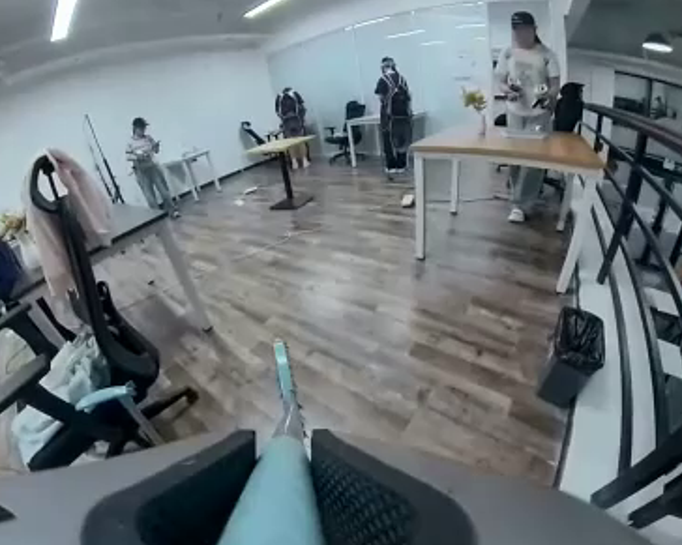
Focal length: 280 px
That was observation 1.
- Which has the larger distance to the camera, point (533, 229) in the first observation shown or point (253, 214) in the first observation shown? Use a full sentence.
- Between point (533, 229) in the first observation shown and point (253, 214) in the first observation shown, the more distant from the lens is point (253, 214) in the first observation shown.
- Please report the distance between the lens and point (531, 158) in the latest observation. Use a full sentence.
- Point (531, 158) in the latest observation appears at a camera distance of 4.2 feet.
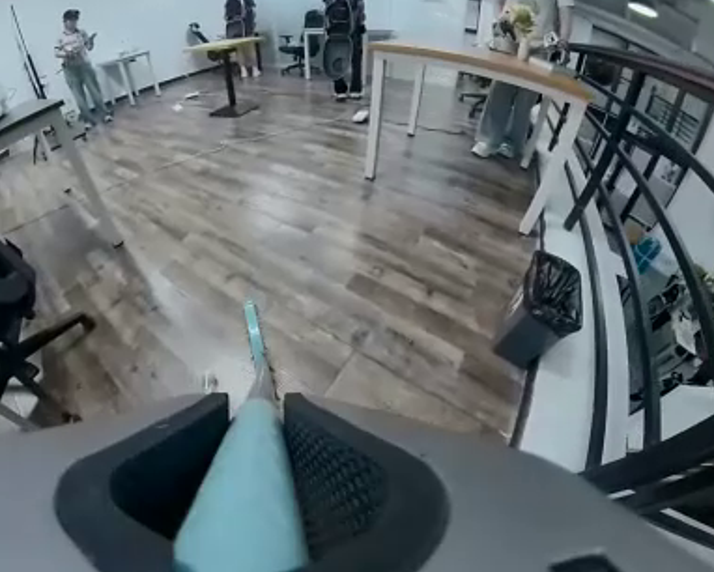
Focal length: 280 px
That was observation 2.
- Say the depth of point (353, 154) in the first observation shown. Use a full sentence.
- Point (353, 154) in the first observation shown sits 15.0 feet from the camera.
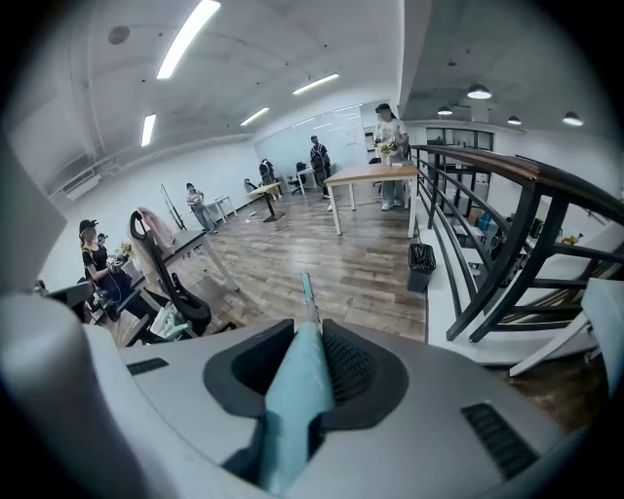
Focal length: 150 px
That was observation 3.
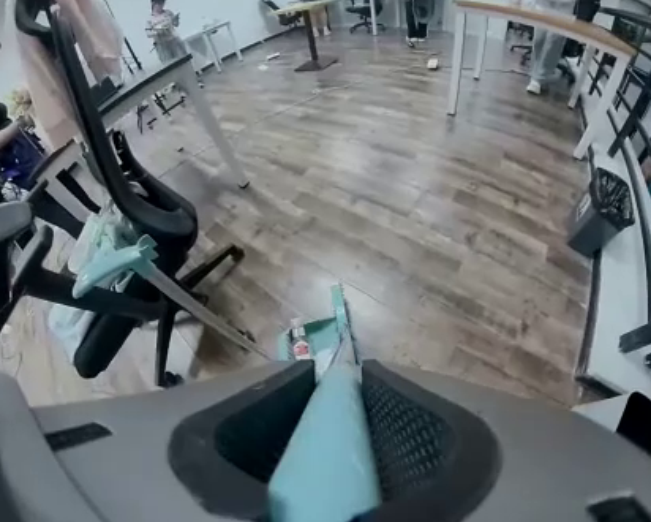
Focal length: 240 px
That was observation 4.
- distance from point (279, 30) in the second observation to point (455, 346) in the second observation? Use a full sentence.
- Taking depth into account, point (279, 30) in the second observation and point (455, 346) in the second observation are 19.0 feet apart.
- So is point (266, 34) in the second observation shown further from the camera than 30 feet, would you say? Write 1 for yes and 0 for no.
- 0
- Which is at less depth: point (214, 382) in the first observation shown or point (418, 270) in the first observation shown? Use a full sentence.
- Weighing point (214, 382) in the first observation shown against point (418, 270) in the first observation shown for camera distance, the nearer is point (214, 382) in the first observation shown.
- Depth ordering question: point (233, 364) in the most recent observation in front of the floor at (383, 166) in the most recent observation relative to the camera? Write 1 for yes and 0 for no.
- 1
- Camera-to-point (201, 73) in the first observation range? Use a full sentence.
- The scene depth at point (201, 73) in the first observation is 14.9 feet.
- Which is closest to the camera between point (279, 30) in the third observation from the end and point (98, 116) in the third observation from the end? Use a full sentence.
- Of point (279, 30) in the third observation from the end and point (98, 116) in the third observation from the end, the camera is closer to point (98, 116) in the third observation from the end.
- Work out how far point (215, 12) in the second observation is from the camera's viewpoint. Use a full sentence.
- From the lens, point (215, 12) in the second observation is about 11.9 feet away.
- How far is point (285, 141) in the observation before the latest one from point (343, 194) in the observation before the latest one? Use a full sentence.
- A straight line from point (285, 141) in the observation before the latest one to point (343, 194) in the observation before the latest one would be 11.0 feet long.
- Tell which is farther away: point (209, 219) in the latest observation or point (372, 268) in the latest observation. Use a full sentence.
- Comparing point (372, 268) in the latest observation and point (209, 219) in the latest observation, the more distant object is point (209, 219) in the latest observation.
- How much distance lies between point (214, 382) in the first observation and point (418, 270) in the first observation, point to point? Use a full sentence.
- The distance separating point (214, 382) in the first observation and point (418, 270) in the first observation is roughly 4.7 feet.
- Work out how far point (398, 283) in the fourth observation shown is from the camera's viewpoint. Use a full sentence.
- The distance from the camera to point (398, 283) in the fourth observation shown is 2.9 feet.
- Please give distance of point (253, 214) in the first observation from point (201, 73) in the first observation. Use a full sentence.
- In the real scene, point (253, 214) in the first observation and point (201, 73) in the first observation are separated by 12.4 feet, point to point.
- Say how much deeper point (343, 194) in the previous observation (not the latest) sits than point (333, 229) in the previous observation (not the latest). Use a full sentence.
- From the viewpoint, point (343, 194) in the previous observation (not the latest) is farther than point (333, 229) in the previous observation (not the latest) by approximately 4.6 feet.
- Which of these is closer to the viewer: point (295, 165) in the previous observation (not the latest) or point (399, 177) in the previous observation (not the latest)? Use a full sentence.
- Checking point (295, 165) in the previous observation (not the latest) against point (399, 177) in the previous observation (not the latest), the one with less depth is point (399, 177) in the previous observation (not the latest).
